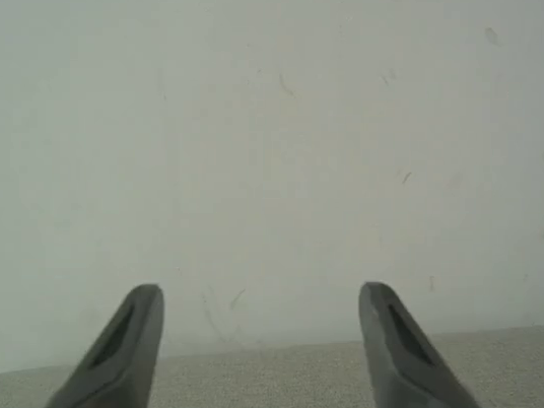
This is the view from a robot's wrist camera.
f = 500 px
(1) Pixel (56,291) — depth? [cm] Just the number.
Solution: 58.8
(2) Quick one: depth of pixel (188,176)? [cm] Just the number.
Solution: 53.1
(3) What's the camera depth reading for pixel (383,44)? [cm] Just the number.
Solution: 48.2
